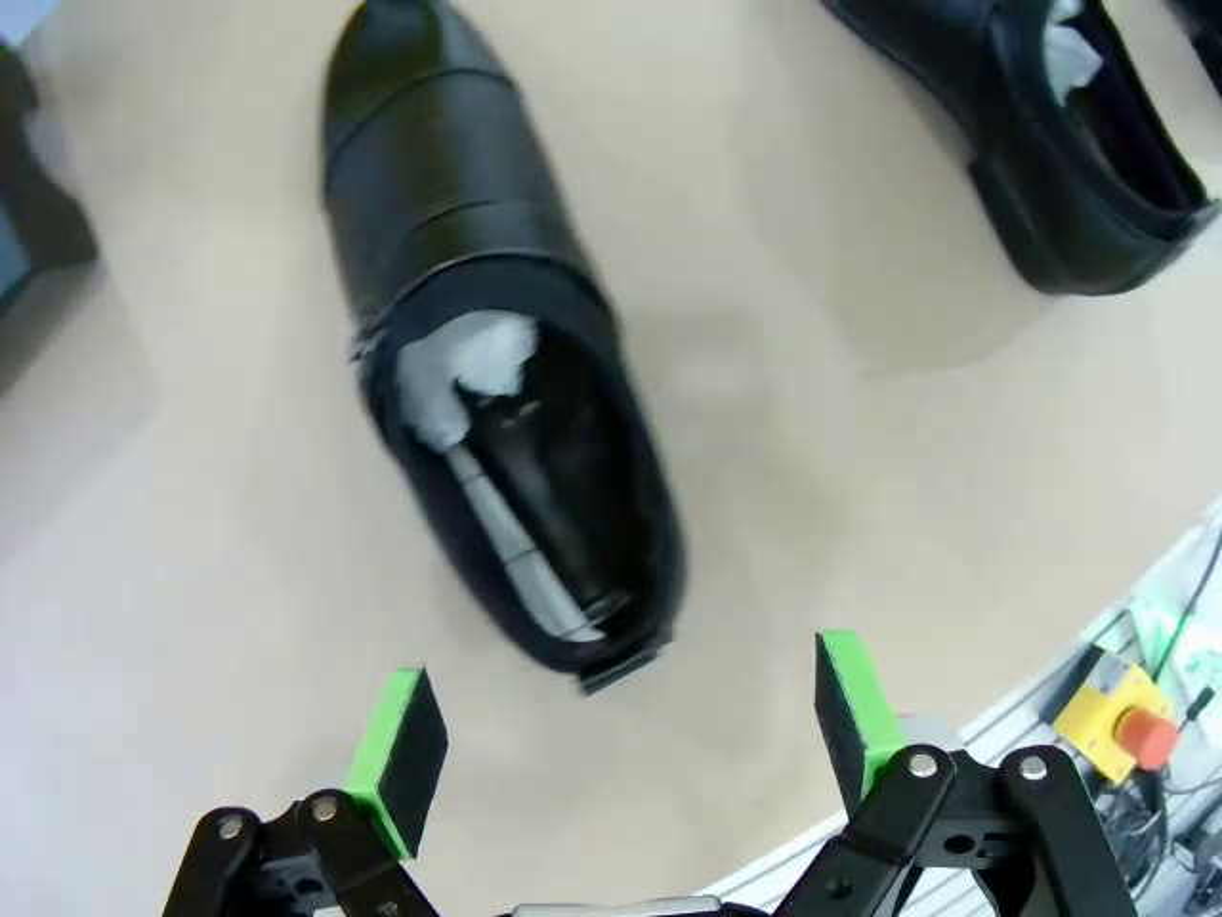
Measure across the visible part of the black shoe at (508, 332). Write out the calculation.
Actual size ≈ 7.1 cm
Edges: (365, 395), (600, 293)
Size in the image = √((600 − 365)² + (395 − 293)²) = 256 px
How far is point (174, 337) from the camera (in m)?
0.256
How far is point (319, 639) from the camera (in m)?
0.272
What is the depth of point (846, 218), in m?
0.265
